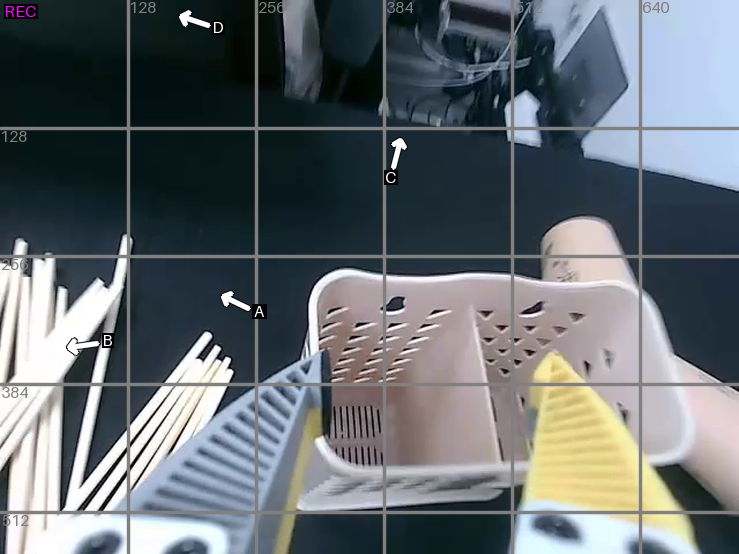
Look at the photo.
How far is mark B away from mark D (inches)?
About 10.9 inches, straight-line.

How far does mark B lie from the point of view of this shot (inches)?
11.8 inches from the camera.

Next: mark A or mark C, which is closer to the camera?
The nearer one is mark A.

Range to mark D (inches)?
That's 16.6 inches.

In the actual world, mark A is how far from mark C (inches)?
The distance is about 8.1 inches.

